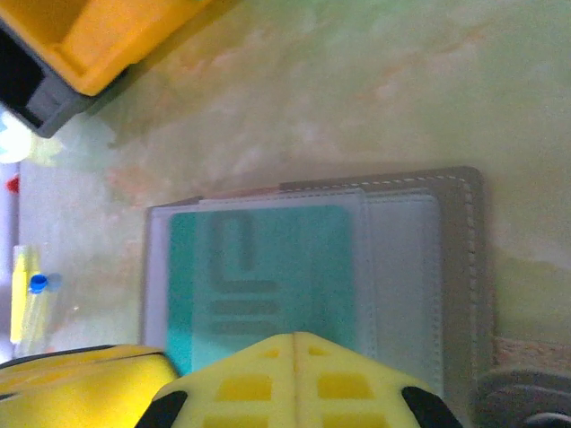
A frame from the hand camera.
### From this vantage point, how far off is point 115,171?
10.0in.

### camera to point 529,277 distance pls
Somewhere near 3.0in.

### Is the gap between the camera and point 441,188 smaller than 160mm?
yes

